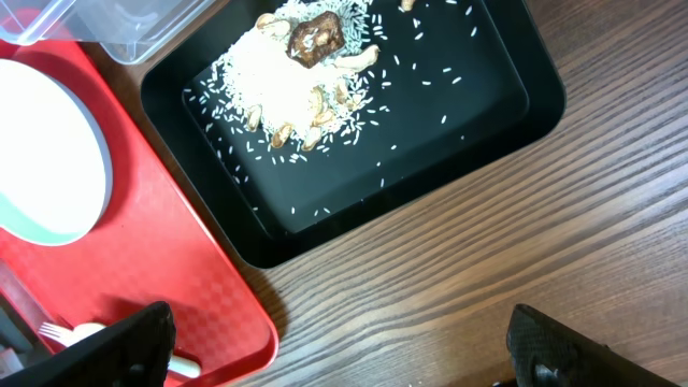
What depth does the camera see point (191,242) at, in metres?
0.351 m.
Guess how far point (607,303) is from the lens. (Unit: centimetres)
28.6 cm.
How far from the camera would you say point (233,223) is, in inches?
12.0 in.
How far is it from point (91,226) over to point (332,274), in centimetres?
24.6 cm.
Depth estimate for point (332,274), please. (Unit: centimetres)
33.1 cm.
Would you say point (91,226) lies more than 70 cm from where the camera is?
No.
